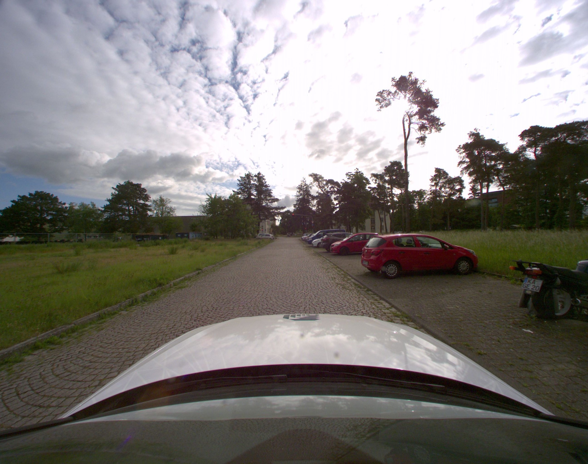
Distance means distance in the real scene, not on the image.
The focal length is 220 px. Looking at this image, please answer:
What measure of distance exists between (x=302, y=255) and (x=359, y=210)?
51428mm

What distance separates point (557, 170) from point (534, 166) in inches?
130

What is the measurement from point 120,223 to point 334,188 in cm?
5979

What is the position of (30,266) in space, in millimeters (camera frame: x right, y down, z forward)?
(-13687, 1787, 11270)

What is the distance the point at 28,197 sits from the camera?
221 ft

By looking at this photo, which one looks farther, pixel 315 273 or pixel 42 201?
pixel 42 201

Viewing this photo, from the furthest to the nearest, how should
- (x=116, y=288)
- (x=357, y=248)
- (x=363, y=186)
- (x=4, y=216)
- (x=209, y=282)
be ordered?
(x=4, y=216), (x=363, y=186), (x=357, y=248), (x=209, y=282), (x=116, y=288)

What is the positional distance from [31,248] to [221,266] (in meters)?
26.0

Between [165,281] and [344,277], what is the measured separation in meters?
5.91

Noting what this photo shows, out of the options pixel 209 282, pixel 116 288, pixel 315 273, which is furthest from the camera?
pixel 315 273

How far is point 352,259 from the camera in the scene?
12.6m

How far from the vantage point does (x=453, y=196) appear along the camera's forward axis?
6512 cm

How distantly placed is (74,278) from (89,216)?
8269 cm

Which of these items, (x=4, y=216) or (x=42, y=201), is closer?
(x=4, y=216)

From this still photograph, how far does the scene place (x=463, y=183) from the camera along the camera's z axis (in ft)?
217

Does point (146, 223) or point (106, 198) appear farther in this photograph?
point (146, 223)

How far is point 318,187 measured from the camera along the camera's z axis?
65.4 m

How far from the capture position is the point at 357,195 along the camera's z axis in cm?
5953

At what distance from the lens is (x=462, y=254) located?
24.5 ft

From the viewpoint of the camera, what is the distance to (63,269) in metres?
9.23

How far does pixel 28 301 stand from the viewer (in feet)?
15.6

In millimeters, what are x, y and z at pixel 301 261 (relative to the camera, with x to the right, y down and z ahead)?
(189, 1627, 11618)

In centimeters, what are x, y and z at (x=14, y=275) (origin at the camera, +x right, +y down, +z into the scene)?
(-1176, 184, 912)
